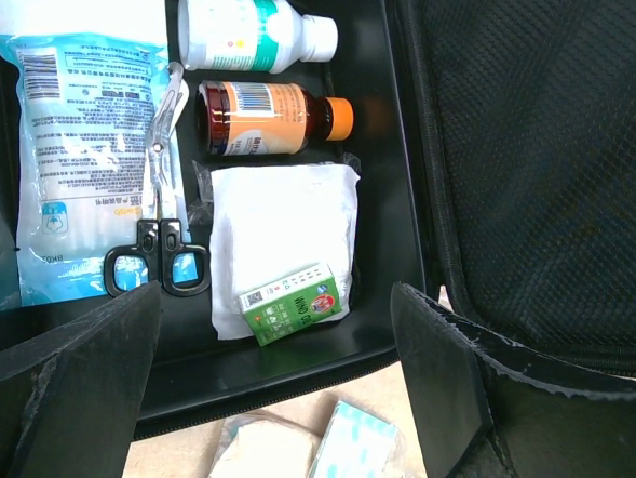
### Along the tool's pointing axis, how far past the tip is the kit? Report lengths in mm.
Approx. 149 millimetres

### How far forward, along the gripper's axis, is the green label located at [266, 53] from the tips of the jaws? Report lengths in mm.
Approx. 172 millimetres

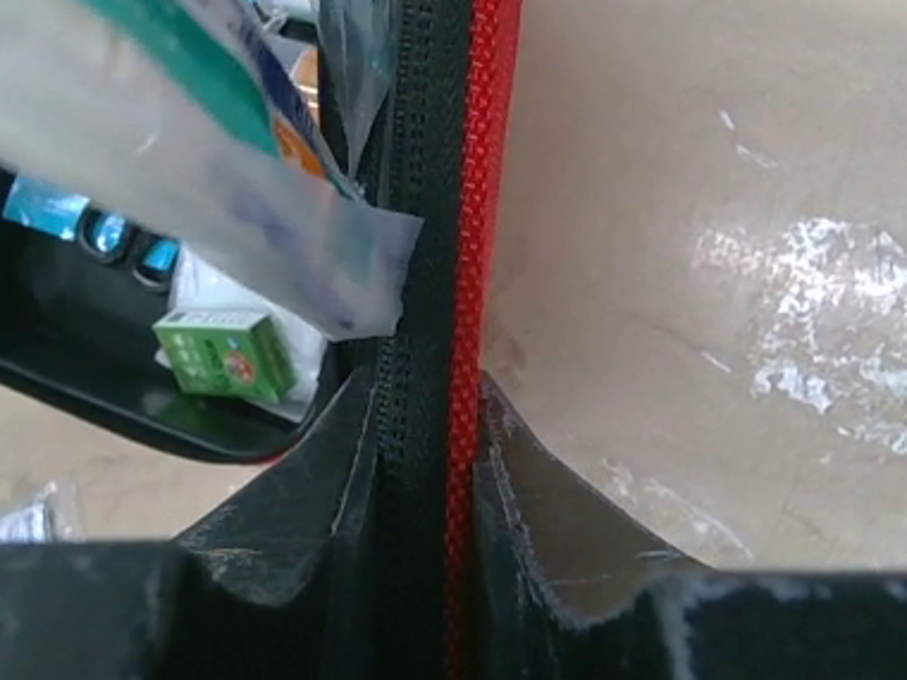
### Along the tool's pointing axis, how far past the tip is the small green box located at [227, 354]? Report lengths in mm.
Approx. 136 millimetres

